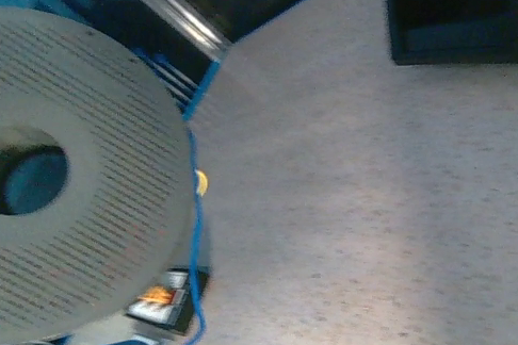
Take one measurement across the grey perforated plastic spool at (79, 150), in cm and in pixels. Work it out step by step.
Real size ≈ 18.4 cm
Edges: (79, 23), (79, 326)
Apparent size = 326 − 23 = 303 px
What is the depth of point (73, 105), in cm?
24.5
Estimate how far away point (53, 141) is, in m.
0.245
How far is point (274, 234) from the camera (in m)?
0.397
